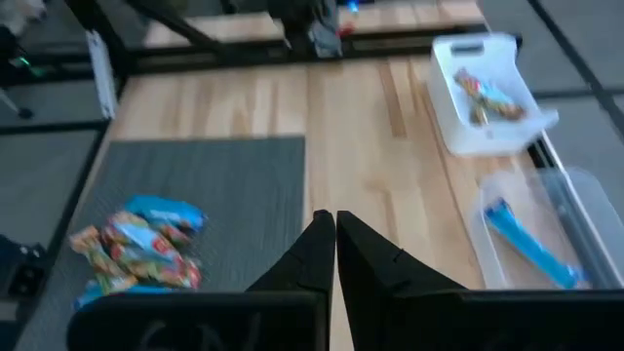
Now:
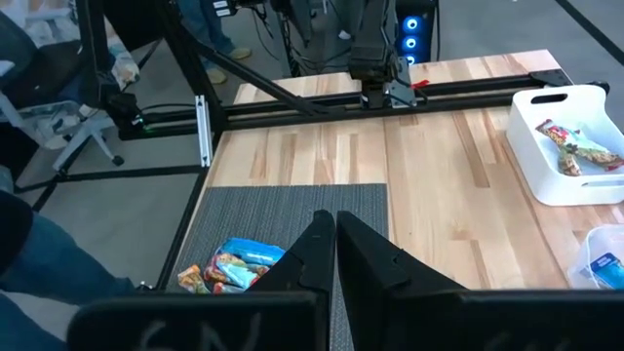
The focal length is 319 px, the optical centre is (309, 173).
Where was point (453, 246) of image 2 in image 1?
[367, 198]
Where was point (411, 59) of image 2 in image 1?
[354, 8]
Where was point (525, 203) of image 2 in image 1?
[437, 153]
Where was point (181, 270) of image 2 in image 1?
[75, 232]
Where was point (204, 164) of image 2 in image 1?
[106, 114]
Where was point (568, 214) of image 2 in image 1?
[474, 164]
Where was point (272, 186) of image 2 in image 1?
[184, 139]
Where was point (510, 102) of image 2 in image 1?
[431, 52]
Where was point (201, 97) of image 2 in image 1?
[94, 32]
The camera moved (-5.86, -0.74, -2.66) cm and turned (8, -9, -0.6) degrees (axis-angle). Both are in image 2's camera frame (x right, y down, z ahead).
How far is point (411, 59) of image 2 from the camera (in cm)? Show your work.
Same point in image 1: (354, 8)
Lens distortion: small
Corrected for the turn = (354, 8) rotated by (-8, 9, 0.6) degrees = (404, 57)
Parallax in x = 404 - 411 = -7 px, too small to triangulate
Depth by eye ≈ 203.2 cm
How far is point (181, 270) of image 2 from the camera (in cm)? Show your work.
Same point in image 1: (75, 232)
Lens distortion: small
Corrected for the turn = (75, 232) rotated by (-8, 9, 0.6) degrees = (138, 270)
Parallax in x = 138 - 181 = -43 px
Pixels from centre = 138 - 309 = -171 px
Depth = (focal length · move right - pixels from centre · move ahead) / parallax = (319 · (-5.86) - (-171) · (-2.66)) / (-43) = (-1869.34 - 454.86) / (-43) = -2324.2 / (-43) = 54.1 cm
